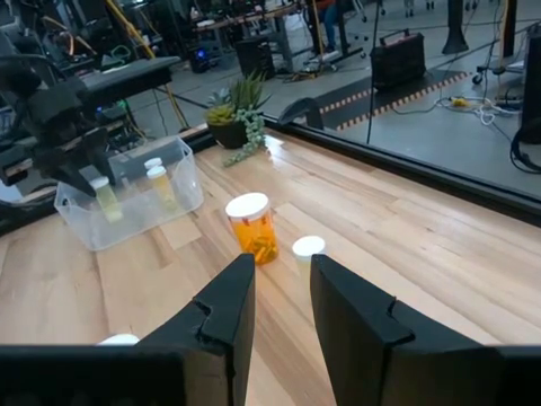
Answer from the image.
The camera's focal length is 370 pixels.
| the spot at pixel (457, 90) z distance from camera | 309.3 cm |
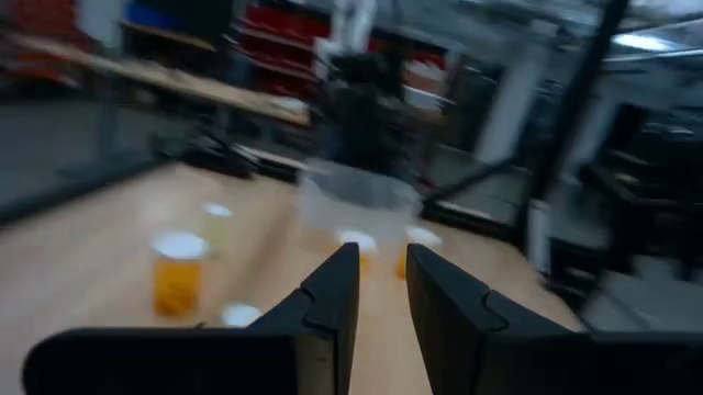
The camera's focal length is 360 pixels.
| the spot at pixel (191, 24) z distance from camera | 363.3 cm |
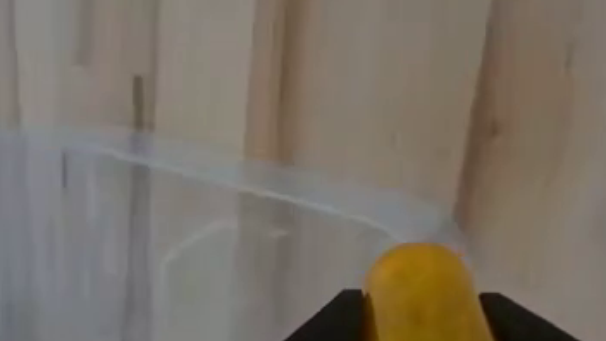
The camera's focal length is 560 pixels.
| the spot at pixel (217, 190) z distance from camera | 25.3 cm |
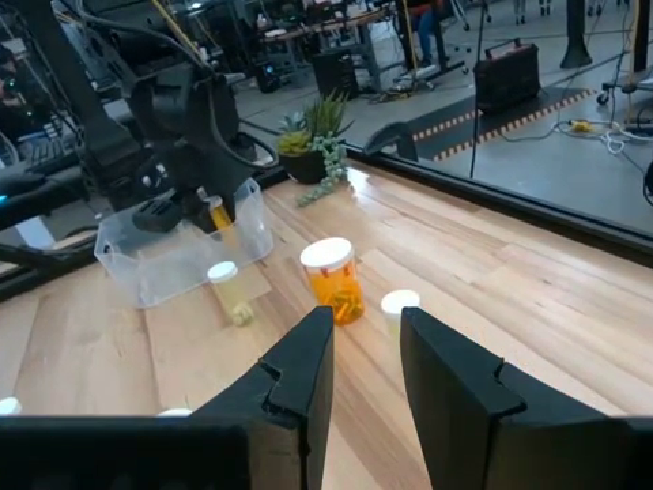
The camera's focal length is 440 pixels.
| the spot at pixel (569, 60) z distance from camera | 370.1 cm |
